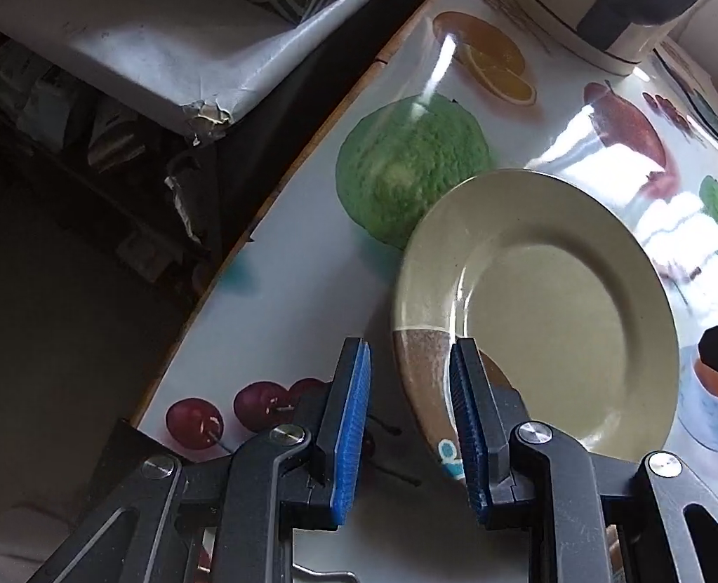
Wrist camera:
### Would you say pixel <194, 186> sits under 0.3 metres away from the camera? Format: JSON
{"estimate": false}

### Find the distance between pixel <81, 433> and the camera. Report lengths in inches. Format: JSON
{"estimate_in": 26}

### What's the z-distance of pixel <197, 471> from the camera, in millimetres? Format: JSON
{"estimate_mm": 77}

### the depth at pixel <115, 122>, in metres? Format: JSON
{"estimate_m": 0.38}

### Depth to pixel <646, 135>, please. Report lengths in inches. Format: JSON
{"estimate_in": 10}

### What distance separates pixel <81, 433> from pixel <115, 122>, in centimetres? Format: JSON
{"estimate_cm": 59}

